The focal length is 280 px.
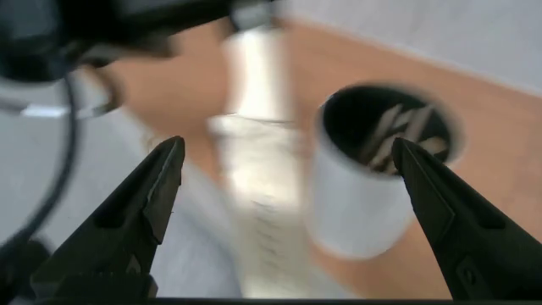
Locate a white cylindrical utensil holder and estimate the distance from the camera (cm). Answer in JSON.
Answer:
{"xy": [360, 203], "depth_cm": 28.3}

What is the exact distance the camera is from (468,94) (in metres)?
0.623

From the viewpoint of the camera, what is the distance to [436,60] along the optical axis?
69.8 centimetres

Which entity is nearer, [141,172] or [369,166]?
[141,172]

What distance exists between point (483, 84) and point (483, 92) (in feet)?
0.109

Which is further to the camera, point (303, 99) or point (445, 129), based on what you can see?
point (303, 99)

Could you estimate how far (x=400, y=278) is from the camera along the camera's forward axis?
1.254ft

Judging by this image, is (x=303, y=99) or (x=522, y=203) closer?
(x=522, y=203)

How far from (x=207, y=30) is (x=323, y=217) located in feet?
2.789

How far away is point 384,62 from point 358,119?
500 millimetres

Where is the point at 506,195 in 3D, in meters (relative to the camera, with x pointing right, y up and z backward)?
(0.391, -0.072, -0.453)

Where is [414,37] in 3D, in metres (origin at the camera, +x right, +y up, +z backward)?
(0.370, 0.291, -0.700)

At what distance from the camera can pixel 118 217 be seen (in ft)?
0.258

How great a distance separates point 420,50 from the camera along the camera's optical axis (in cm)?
71.0

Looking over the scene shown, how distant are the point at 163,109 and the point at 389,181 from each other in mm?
586

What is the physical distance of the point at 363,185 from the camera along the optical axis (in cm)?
26.5

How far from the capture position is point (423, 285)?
0.374 meters

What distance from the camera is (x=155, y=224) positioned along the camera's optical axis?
89 millimetres

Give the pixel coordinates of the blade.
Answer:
[257, 182]
